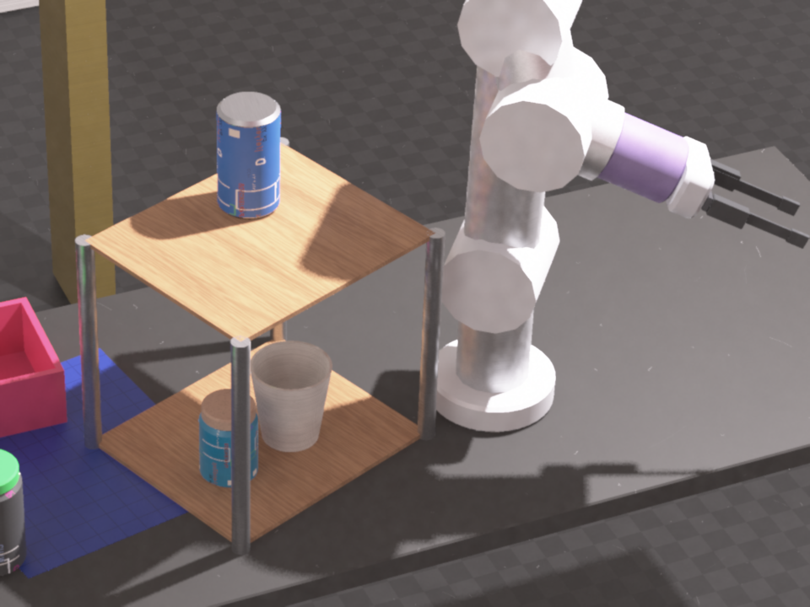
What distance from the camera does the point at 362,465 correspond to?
297.7cm

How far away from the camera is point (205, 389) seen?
307.5 centimetres

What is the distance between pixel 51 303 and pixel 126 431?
5.212 ft

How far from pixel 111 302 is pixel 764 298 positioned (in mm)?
774

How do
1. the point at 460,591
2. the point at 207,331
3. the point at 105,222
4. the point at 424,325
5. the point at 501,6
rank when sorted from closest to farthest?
1. the point at 501,6
2. the point at 424,325
3. the point at 207,331
4. the point at 460,591
5. the point at 105,222

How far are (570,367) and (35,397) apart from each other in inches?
24.19

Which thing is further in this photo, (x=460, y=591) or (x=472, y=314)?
(x=460, y=591)

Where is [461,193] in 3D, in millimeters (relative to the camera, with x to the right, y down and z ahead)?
(101, -196, 4875)

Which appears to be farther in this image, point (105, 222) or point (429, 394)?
point (105, 222)

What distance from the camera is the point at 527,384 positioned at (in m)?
3.057

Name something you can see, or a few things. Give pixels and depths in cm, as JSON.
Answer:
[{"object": "can", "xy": [248, 155], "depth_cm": 282.9}]

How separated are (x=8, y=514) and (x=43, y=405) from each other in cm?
25.2

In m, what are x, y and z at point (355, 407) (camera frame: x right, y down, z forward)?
(-0.055, 0.116, 3.059)

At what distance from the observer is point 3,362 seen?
3.107 meters

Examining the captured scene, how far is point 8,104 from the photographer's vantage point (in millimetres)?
5061

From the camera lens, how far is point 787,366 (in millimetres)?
3158

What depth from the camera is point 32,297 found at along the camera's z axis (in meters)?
4.580

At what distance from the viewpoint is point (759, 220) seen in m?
2.812
